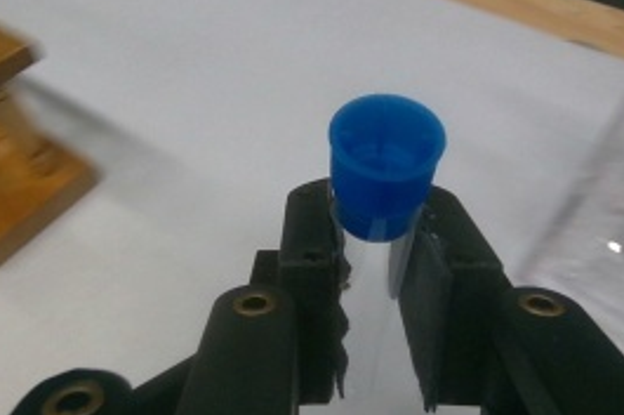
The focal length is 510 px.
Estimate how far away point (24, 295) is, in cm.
22.8
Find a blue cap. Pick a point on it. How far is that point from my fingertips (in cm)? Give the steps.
Where the fingertips would meet: pixel (357, 227), depth ≈ 11.2 cm
Blue cap: pixel (384, 130), depth ≈ 7.5 cm
Ahead = object depth − fingertip depth = 7.5 − 11.2 = -3.7 cm
Right of the fingertips ≈ 0.1 cm
Down from the fingertips ≈ -1.6 cm
Straight-line distance = √(ahead² + right² + down²) = √((-3.7)² + 0.1² + (-1.6)²) = 4.0 cm
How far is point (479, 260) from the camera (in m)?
0.075
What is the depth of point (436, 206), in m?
0.092
